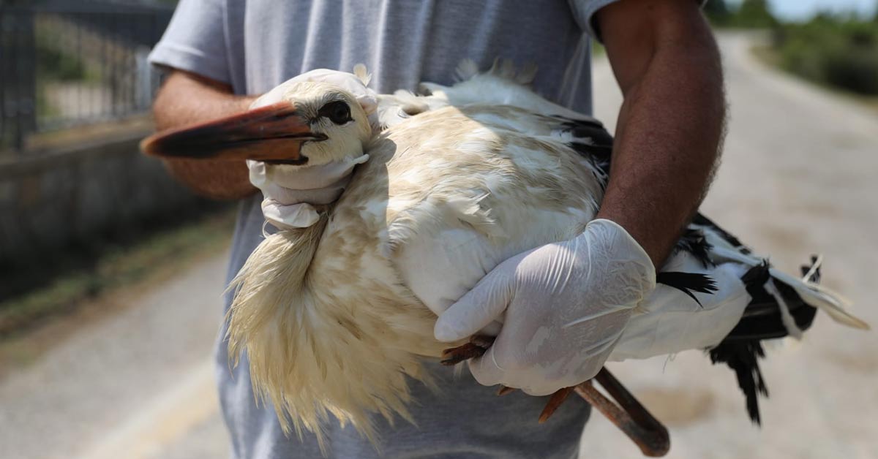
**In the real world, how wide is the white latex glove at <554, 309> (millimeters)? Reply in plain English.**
A grasp on the white latex glove at <554, 309> requires a jaw opening of about 110 mm.

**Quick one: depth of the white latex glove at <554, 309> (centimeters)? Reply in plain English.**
The white latex glove at <554, 309> has a depth from the camera of 95.5 cm.

